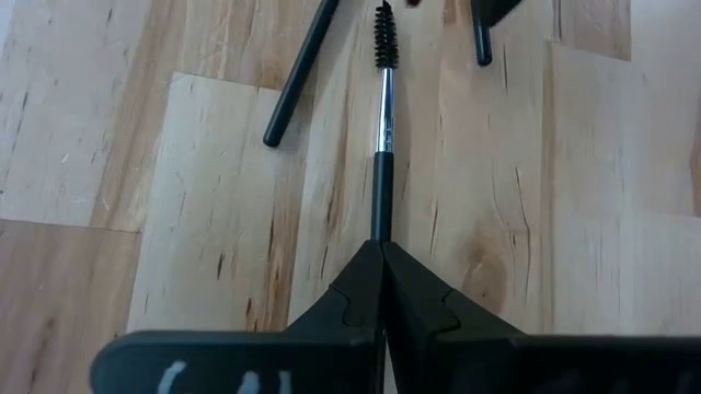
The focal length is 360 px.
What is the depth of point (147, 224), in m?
0.080
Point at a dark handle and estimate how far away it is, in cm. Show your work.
Pixel: (383, 176)
Endpoints: (380, 240), (384, 153)
Apparent span = √((384 - 380)² + (240 - 153)²) = 87 px
True span ≈ 2.2 cm
Distance = focal length · true span / apparent span = 360 · 2.2 / 87 = 9.1 cm
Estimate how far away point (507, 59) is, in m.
0.101
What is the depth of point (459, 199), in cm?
9.6
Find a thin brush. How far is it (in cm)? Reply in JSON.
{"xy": [386, 27], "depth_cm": 9.5}
